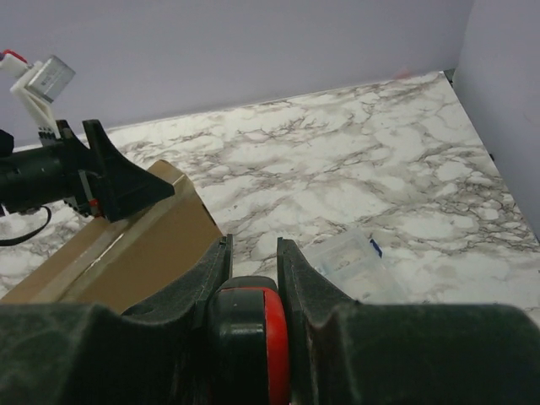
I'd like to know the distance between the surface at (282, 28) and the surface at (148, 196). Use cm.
Straight-line distance, the surface at (282, 28) to the surface at (148, 196): 46.5 centimetres.
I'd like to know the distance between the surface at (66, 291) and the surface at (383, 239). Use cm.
Straight-line distance, the surface at (66, 291) to the surface at (383, 239): 43.7 centimetres.
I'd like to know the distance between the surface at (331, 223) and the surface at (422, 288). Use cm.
Straight-line distance, the surface at (331, 223) to the surface at (422, 288): 16.9 centimetres.
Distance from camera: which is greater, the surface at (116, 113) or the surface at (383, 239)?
Looking at the surface at (116, 113) and the surface at (383, 239), the one further back is the surface at (116, 113).
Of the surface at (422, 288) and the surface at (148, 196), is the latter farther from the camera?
No
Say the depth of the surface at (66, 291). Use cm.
Seen from the camera, the surface at (66, 291) lies at a depth of 36.3 centimetres.
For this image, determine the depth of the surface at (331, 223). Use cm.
Measured from the camera, the surface at (331, 223) is 55.7 centimetres away.
